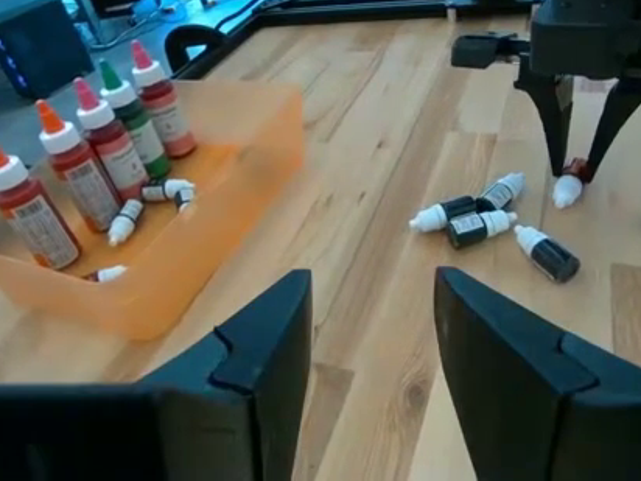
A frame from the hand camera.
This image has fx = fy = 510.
1. In a straight line, how far is the white cap at pixel (x=7, y=176) from the fingertips? Reply in plain English.
I estimate 35.4 cm.
2. How far must the arm move sideways so the gripper is aligned with the orange tray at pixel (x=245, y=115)? Reply in plain English.
9.5 cm to the left.
3. fingertips to the small vial at pixel (x=553, y=257), forward component along the tool axis only? Reply in plain English.
18.4 cm or so.
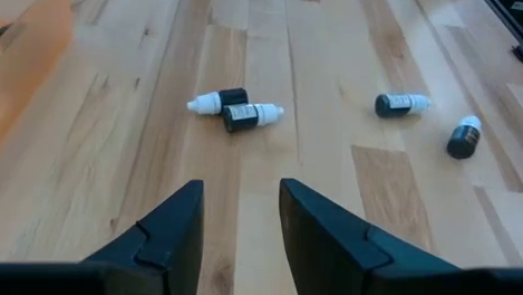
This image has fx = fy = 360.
4. In a straight line, how far is the small dark food coloring vial at pixel (x=463, y=141) from the fingertips? Reply in plain English.
I estimate 25.5 cm.
